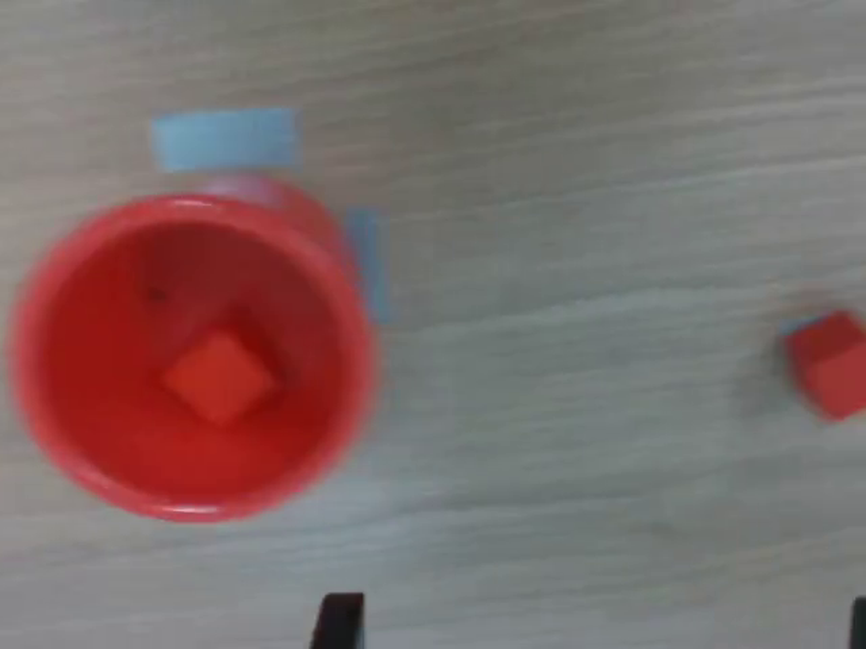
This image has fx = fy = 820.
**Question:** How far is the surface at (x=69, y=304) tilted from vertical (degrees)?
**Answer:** 7

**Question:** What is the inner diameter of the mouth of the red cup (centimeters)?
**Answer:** 8.5

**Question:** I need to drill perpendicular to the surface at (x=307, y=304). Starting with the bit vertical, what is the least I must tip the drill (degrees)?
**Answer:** 12

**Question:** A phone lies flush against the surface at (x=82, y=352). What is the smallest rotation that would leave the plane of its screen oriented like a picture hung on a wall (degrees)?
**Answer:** 4

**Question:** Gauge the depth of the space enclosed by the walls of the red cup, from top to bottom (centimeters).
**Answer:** 7.0

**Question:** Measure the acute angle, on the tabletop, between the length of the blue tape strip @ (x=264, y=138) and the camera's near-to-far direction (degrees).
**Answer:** 87

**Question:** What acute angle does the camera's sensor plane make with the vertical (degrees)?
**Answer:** 68

